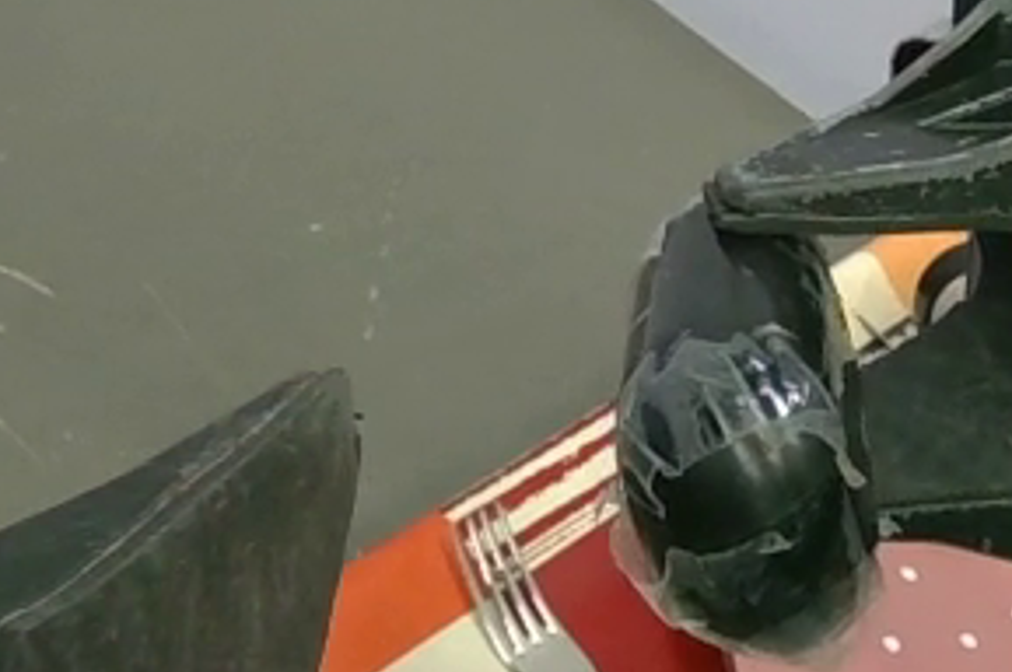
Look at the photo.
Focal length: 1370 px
Determine the physical width of the charging case. Tell me briefly.
=> Something like 24 millimeters.
Need the farther of the charging case and the fork from the camera. Answer in a sentence.
=> That's the fork.
wondering how long the charging case is
Tell me briefly.
=> 48 millimeters or so.
